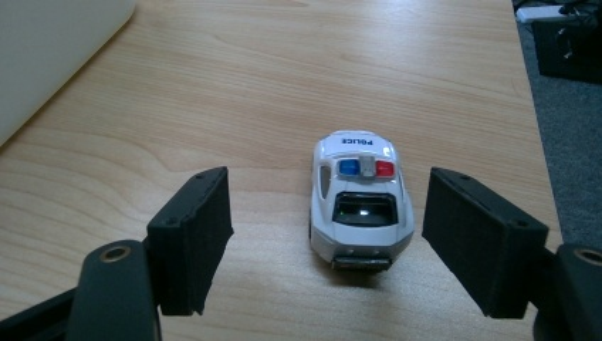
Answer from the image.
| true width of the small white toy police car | 4 cm |
